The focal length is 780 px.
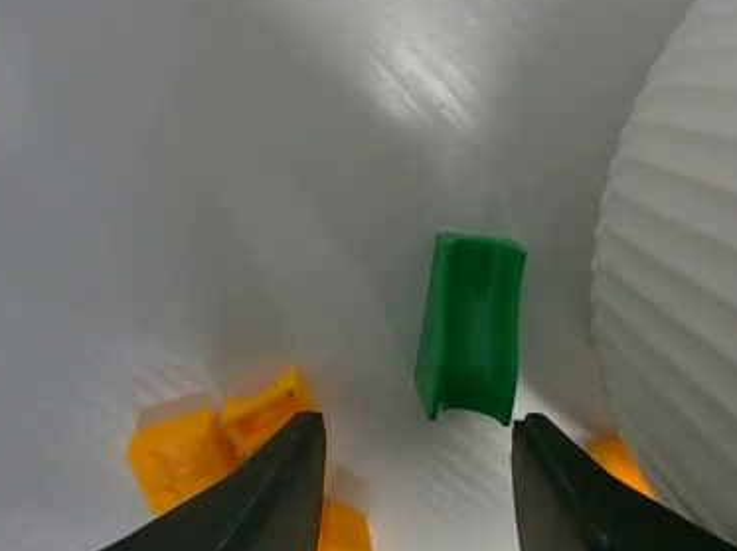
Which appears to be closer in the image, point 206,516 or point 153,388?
point 206,516

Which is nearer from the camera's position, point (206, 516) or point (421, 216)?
point (206, 516)

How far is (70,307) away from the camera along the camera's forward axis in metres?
0.146

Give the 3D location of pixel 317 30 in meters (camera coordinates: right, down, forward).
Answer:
(-0.009, -0.042, 0.137)

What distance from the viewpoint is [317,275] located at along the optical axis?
0.148 m

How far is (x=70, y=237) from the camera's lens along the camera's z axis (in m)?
0.143

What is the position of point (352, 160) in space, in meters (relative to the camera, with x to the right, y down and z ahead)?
(-0.003, -0.021, 0.143)

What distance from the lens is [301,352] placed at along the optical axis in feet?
0.500

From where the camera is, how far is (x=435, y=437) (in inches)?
6.29

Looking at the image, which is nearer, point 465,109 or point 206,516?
point 206,516

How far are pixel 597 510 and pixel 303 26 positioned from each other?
9.3 centimetres

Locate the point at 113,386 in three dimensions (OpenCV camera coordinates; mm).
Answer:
(-48, 21, 151)

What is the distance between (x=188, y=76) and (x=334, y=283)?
0.147ft

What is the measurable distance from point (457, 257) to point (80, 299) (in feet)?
0.229

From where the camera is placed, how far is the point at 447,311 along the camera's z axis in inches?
5.76

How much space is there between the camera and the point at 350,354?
15.3cm

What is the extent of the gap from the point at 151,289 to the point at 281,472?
0.176 ft

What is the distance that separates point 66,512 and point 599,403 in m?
0.111

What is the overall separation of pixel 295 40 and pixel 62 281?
6.0cm

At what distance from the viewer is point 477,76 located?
0.141 metres

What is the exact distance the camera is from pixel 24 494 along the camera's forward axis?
0.511 ft
